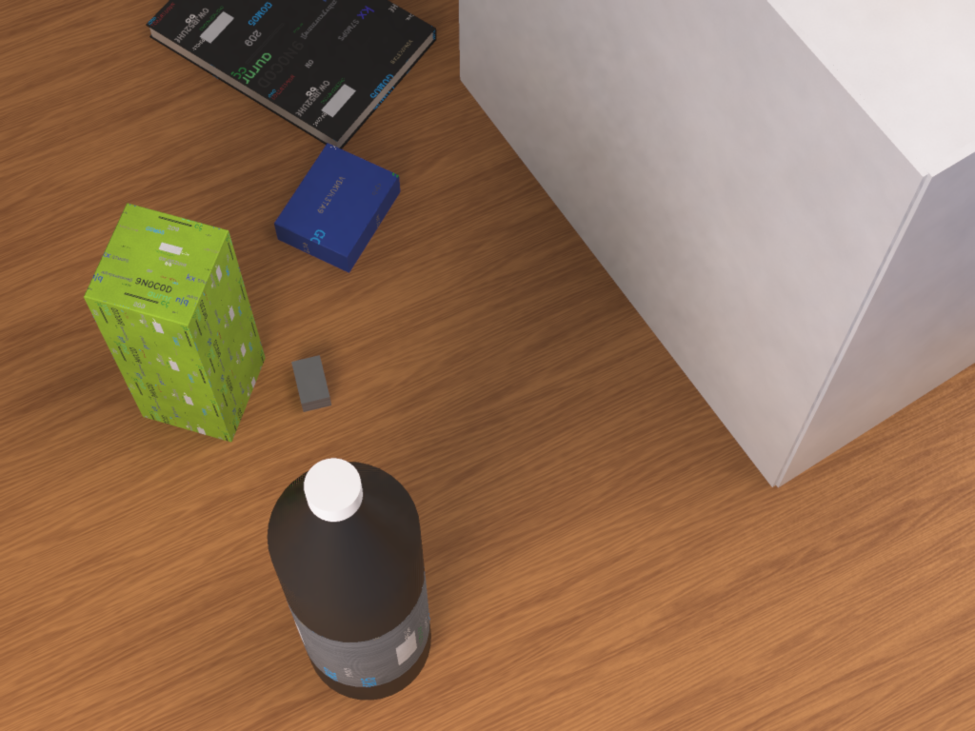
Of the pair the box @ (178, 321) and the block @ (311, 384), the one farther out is the block.
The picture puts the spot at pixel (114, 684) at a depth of 110.2 centimetres.
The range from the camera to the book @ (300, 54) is 130.5 centimetres.
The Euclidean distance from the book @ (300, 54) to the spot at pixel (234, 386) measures 31.8 centimetres.
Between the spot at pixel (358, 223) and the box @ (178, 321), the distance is 26.0 centimetres.
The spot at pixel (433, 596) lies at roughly 113.0 centimetres from the camera.
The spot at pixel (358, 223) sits 122.7 centimetres from the camera.
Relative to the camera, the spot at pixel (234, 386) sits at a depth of 114.4 centimetres.
